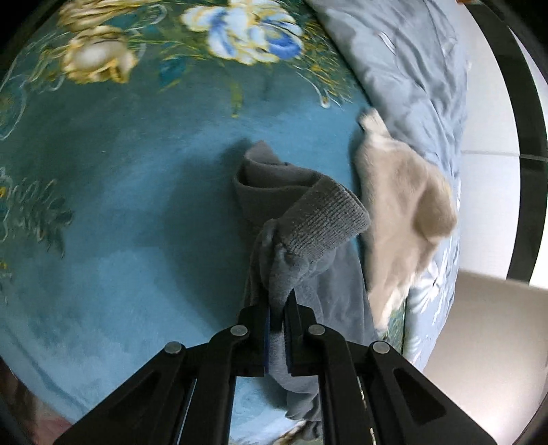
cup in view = No
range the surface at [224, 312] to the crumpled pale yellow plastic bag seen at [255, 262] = Crumpled pale yellow plastic bag not found
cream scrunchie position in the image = No cream scrunchie in this image
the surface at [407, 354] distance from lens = 63.7 cm
